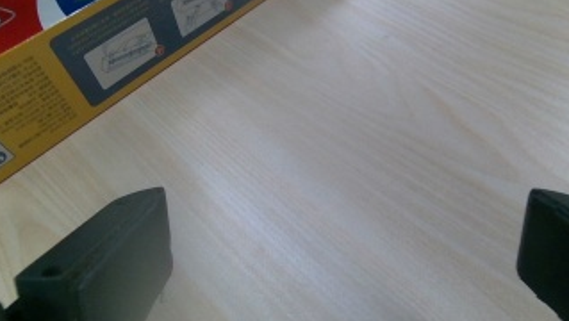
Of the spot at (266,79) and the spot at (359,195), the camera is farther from the spot at (266,79).
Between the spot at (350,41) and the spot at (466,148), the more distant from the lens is the spot at (350,41).
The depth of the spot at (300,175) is 18 cm.
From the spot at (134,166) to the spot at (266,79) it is 8 cm.
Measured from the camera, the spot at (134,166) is 19 cm away.
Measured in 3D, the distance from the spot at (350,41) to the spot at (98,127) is 15 cm.
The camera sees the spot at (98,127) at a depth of 20 cm.
